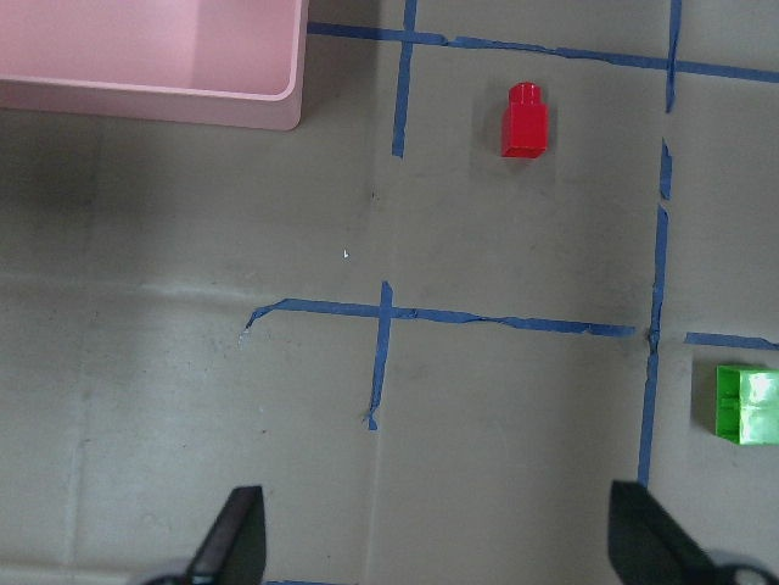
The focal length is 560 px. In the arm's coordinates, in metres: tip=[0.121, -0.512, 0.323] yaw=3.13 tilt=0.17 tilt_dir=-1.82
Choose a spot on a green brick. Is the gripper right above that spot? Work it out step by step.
Green brick: at (747, 390)
Where the gripper would land: (393, 387)
Offset right in the picture ≈ 0.294 m
Offset up in the picture ≈ -0.005 m
Picture right, in the arm's axes = (cos(yaw), sin(yaw)) = (cos(3.13), sin(3.13)) = (-1.000, 0.012)
Picture up, in the arm's axes = (-sin(yaw), cos(yaw)) = (-0.012, -1.000)
Move = offset right × picture right + offset up × picture up = 0.294 × (-1.000, 0.012) + (-0.005) × (-0.012, -1.000) = (-0.294, 0.009) m
New position = tip + move = (0.121, -0.512) + (-0.294, 0.009) = (-0.173, -0.503) m
Length of the move = √((-0.294)² + 0.009²) = 0.294 m
Lined up (within 0.02 m)? 0.294 ≥ 0.02, so no
